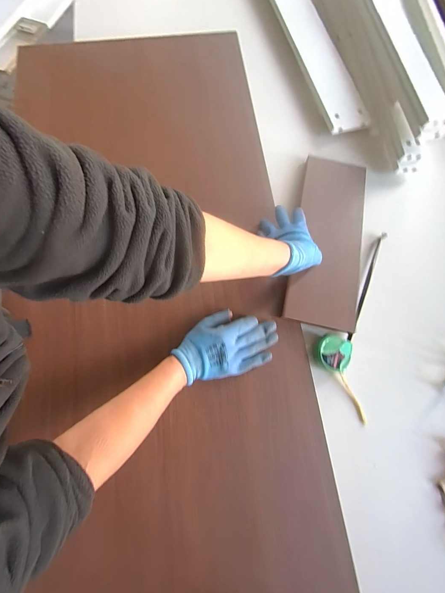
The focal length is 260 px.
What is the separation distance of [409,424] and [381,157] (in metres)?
0.647

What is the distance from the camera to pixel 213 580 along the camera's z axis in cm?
43.1

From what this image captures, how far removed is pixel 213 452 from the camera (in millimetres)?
507

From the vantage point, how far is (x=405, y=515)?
464 mm

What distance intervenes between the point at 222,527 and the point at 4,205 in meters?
0.571

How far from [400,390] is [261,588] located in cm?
42.3

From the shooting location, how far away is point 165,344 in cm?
49.7

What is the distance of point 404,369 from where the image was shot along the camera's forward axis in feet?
1.750

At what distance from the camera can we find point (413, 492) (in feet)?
1.548

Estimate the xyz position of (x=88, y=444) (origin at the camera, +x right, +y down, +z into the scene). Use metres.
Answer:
(-0.167, 0.184, 0.326)

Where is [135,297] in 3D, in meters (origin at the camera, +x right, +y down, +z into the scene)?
(-0.081, 0.000, 0.239)

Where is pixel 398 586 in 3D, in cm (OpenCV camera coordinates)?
(28.9, 47.4, 42.4)

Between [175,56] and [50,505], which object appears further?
[175,56]

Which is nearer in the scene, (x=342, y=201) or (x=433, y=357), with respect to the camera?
(x=433, y=357)

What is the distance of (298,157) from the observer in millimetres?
633

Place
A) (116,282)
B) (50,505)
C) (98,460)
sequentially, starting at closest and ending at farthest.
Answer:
(116,282) → (50,505) → (98,460)

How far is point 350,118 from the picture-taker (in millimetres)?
607

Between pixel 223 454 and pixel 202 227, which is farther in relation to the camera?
pixel 223 454

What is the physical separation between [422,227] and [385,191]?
0.131 metres

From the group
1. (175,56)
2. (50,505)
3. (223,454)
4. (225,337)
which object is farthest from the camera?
(175,56)

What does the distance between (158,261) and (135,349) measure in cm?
32.0

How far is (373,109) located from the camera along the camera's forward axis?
646 millimetres

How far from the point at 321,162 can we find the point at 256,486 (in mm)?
702
